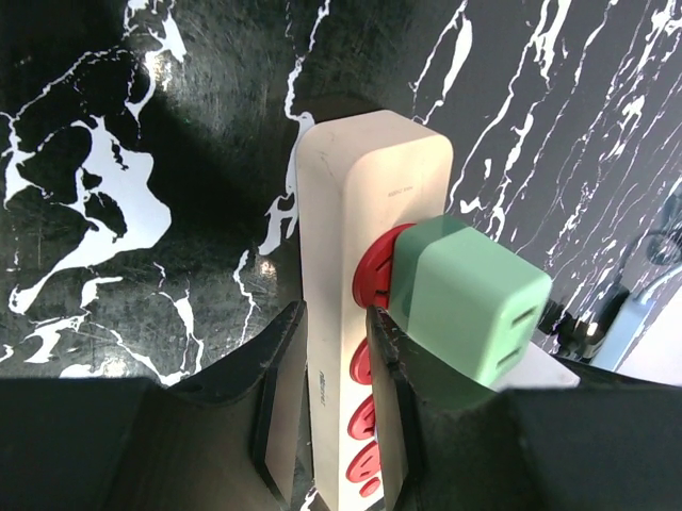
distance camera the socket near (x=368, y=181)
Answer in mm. 122 mm
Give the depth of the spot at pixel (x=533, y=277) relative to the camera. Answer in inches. 4.7 in
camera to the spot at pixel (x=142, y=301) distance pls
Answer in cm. 13.5 cm
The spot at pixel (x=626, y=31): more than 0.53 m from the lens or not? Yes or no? no
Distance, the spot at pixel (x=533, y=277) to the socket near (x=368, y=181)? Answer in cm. 5.5 cm
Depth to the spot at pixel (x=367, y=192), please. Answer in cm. 12.4 cm
